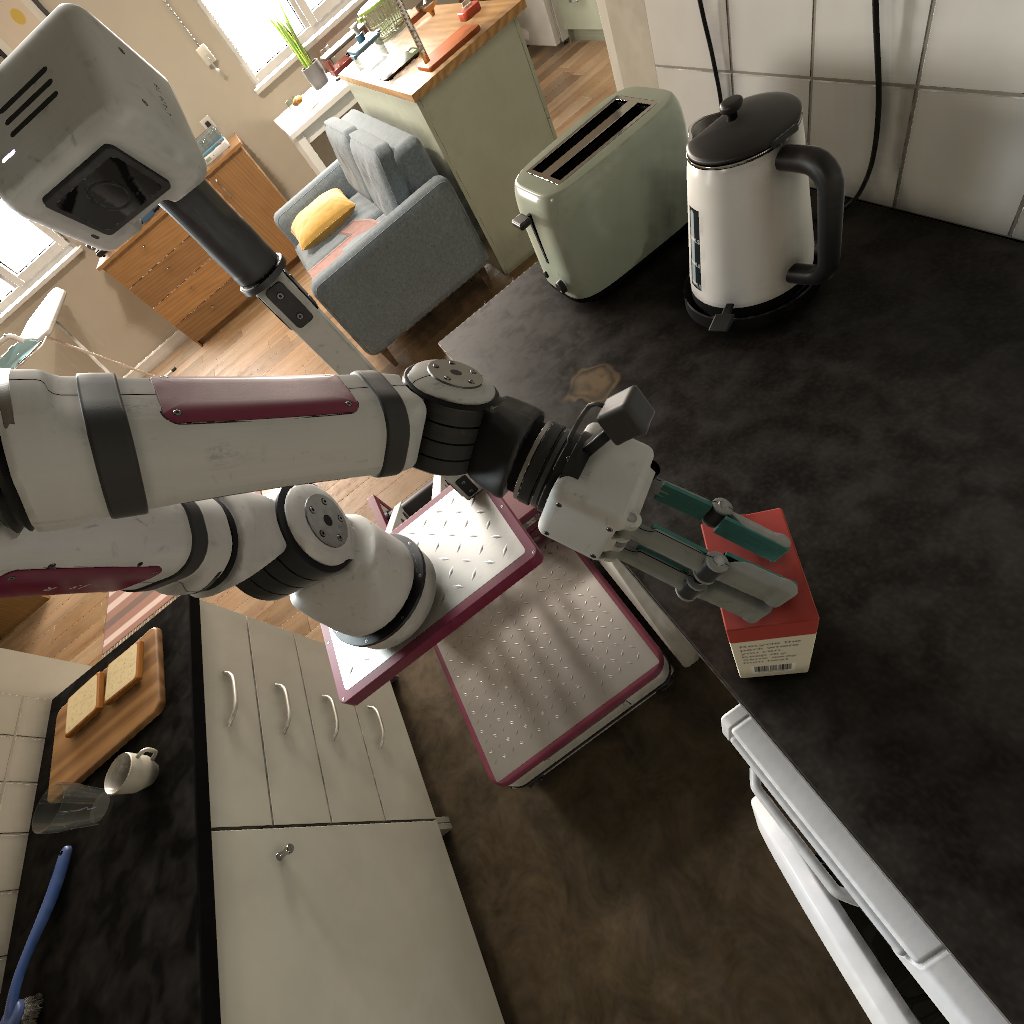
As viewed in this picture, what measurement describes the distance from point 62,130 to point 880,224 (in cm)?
87.4

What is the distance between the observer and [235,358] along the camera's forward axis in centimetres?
384.2

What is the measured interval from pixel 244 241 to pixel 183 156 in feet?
0.32

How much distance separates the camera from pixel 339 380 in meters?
0.30

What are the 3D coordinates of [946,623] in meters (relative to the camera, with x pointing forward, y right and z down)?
(0.430, 0.387, 0.099)

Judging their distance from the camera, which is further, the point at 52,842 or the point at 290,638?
the point at 290,638

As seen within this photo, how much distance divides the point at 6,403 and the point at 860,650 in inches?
24.06

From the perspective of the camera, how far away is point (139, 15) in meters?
3.27

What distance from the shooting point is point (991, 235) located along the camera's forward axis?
1.921ft

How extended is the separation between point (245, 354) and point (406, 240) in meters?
2.17

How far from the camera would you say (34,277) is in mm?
3920

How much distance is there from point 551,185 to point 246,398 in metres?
0.66

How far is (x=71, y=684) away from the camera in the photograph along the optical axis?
1134 millimetres

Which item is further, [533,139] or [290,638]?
[533,139]

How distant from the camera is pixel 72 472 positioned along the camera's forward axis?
0.21m

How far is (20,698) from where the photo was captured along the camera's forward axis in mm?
1090

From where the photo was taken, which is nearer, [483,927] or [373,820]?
[373,820]

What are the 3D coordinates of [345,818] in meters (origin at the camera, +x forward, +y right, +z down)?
(1.075, -0.370, 0.682)

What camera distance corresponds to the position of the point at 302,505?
1.736ft

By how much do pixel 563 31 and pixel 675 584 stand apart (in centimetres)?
527.5

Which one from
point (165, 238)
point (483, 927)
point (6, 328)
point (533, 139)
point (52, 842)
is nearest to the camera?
point (52, 842)

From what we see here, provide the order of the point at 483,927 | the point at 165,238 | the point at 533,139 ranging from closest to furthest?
the point at 483,927
the point at 533,139
the point at 165,238

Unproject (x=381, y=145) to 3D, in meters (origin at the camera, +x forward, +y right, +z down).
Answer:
(2.180, -0.589, -1.654)
